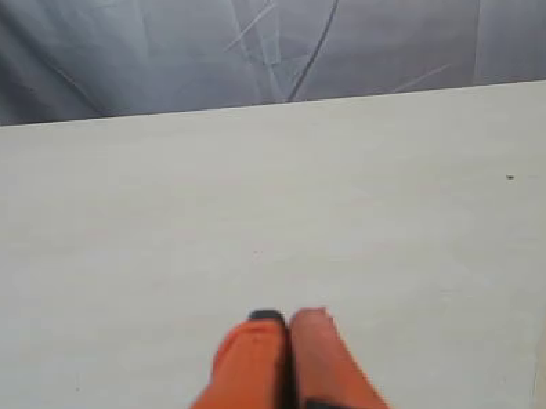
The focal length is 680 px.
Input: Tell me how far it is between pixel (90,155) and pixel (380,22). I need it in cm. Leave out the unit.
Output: 38.7
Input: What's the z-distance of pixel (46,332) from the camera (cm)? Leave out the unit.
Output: 41.7
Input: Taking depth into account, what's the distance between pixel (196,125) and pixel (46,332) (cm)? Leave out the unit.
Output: 28.8
